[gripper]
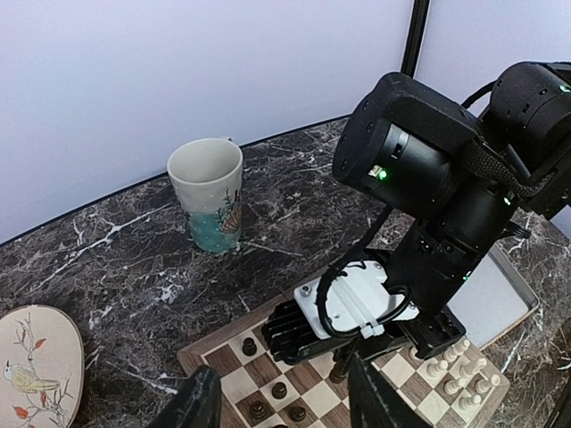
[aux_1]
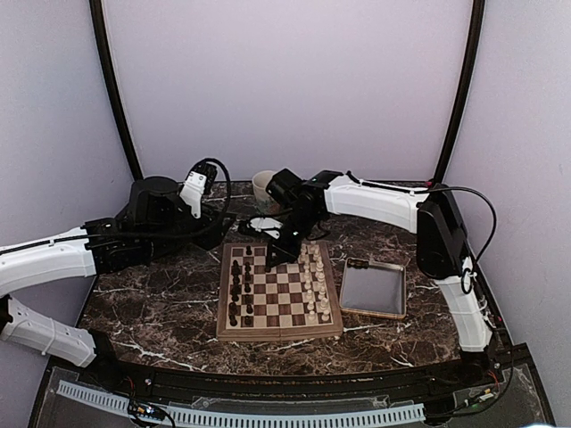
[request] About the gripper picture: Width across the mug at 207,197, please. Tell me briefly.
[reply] Probably around 7.9cm.
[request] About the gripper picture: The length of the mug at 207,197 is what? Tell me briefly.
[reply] Looks like 15.5cm.
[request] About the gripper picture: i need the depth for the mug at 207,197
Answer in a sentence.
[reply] It's 34.0cm away.
